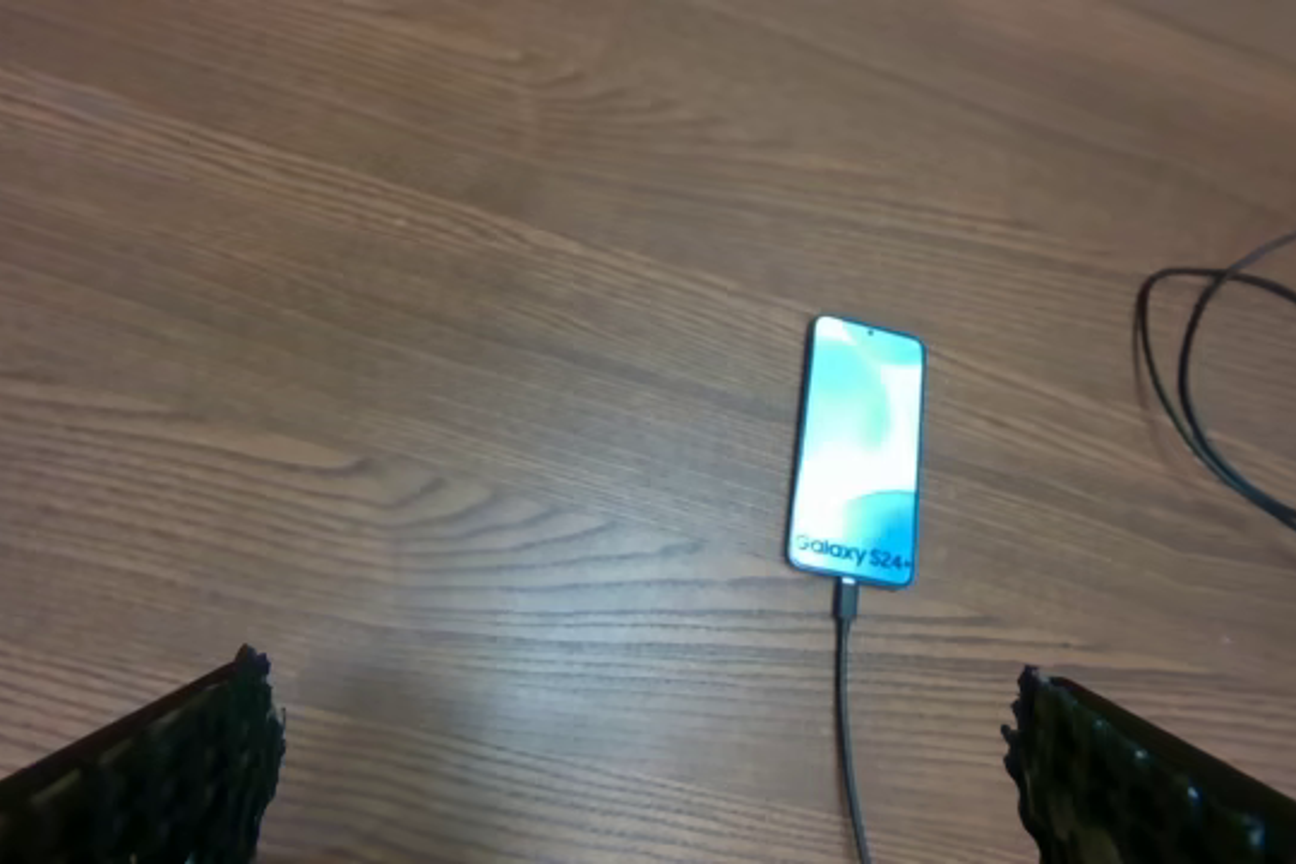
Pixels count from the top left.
Length of the phone (longest side)? (in centimeters)
15.3
